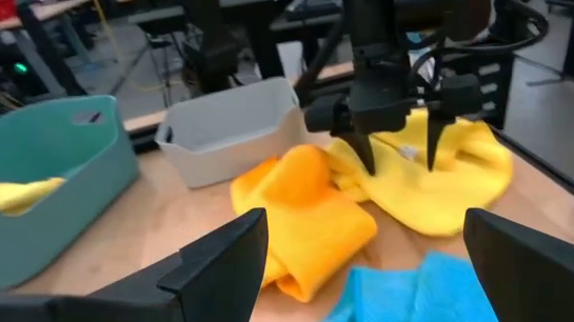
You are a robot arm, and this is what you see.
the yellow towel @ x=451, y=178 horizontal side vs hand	right
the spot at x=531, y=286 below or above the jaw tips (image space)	below
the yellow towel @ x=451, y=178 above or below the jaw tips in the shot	above
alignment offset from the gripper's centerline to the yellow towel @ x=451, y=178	0.124 m right, 0.092 m down
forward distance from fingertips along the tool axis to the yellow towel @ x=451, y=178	0.282 m
